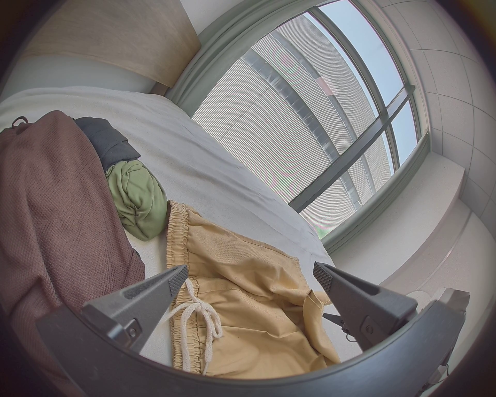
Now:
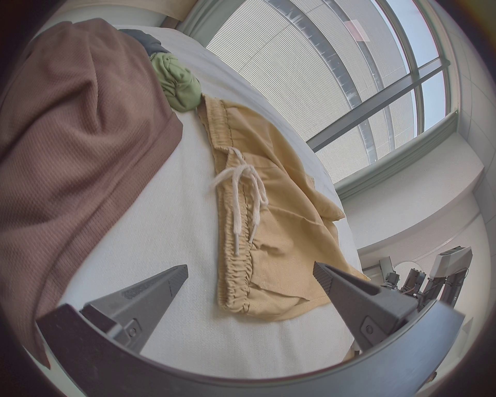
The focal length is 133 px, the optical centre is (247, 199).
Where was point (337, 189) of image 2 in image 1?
[327, 243]
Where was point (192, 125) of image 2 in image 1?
[155, 256]
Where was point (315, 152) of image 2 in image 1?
[299, 212]
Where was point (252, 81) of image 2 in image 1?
[235, 149]
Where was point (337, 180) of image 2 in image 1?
[325, 233]
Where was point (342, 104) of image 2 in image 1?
[321, 158]
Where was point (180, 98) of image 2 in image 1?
[141, 227]
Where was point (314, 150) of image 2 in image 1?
[298, 211]
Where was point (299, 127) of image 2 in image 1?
[282, 188]
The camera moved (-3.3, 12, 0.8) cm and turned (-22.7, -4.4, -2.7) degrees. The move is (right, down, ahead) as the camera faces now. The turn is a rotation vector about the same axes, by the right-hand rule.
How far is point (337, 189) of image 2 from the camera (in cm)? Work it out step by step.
Same point in image 1: (327, 243)
Lens distortion: too large to triangulate
Depth ≈ 152.5 cm
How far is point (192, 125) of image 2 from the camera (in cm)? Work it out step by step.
Same point in image 1: (155, 256)
Lens distortion: too large to triangulate
Depth ≈ 17.1 cm
